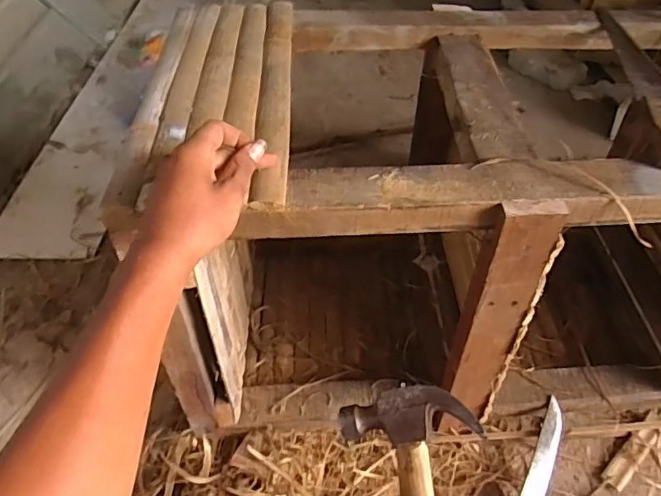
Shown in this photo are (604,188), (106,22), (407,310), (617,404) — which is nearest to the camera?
(604,188)

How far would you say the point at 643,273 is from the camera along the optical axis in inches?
34.35

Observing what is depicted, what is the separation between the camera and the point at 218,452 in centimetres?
78.8

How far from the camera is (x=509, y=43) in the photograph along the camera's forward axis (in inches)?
28.85

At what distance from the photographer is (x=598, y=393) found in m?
0.782

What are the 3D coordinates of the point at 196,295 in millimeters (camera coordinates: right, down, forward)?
(-134, 47, 552)

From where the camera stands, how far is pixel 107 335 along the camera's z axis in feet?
1.074

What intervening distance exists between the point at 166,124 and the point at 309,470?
0.496 meters

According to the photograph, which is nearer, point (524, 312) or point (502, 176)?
point (502, 176)

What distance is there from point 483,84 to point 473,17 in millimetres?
169

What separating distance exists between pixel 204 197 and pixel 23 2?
1377mm

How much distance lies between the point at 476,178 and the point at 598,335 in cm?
61.4

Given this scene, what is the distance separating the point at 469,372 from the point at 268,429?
30.6 cm

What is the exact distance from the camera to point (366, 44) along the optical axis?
2.383ft

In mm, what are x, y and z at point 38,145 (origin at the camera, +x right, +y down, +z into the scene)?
(-672, -242, 1282)

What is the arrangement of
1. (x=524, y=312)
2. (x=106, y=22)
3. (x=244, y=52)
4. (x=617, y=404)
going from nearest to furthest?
(x=524, y=312)
(x=244, y=52)
(x=617, y=404)
(x=106, y=22)

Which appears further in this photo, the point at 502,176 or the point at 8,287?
the point at 8,287

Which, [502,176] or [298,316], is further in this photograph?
[298,316]

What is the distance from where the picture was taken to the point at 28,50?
4.532ft

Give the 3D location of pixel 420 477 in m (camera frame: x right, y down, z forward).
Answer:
(0.076, 0.188, 0.433)

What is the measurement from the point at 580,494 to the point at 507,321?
1.172 ft

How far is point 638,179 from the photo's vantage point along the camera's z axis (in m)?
0.479

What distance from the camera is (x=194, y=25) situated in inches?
27.07
